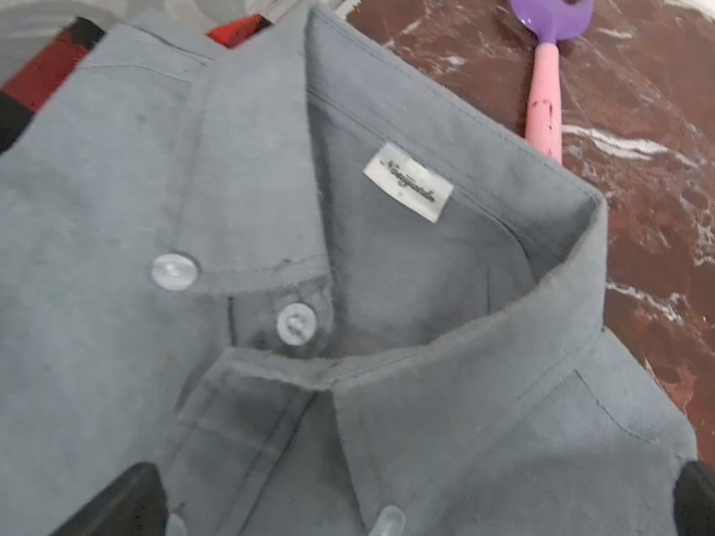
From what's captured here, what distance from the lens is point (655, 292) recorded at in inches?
12.31

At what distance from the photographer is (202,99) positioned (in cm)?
19.0

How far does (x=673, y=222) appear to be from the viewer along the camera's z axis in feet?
1.086

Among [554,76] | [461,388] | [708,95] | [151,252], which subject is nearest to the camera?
[461,388]

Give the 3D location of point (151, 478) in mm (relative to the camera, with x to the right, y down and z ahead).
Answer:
(-35, 34, 102)

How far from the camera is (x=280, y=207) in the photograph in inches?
6.63

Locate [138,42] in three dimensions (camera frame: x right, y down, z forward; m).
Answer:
(-0.087, -0.086, 0.210)

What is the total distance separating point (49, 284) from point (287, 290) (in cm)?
8.2

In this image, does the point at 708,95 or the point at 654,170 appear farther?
the point at 708,95

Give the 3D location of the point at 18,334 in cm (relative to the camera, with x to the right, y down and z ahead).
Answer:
(-10.5, 1.8, 18.1)

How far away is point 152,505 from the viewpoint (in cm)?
10.2

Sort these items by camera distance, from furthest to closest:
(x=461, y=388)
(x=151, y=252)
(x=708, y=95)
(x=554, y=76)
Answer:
(x=708, y=95), (x=554, y=76), (x=151, y=252), (x=461, y=388)

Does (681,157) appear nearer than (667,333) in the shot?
No

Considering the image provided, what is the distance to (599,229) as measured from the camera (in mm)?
167

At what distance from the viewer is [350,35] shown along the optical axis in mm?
191

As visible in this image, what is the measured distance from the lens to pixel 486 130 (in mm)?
184

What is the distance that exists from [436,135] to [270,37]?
2.80 inches

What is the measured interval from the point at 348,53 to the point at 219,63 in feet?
0.160

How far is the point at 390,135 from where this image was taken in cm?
19.7

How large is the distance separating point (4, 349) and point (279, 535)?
10.4cm

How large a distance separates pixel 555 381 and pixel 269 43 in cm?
15.3

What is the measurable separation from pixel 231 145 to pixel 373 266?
2.46 inches

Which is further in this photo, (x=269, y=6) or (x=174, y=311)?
(x=269, y=6)
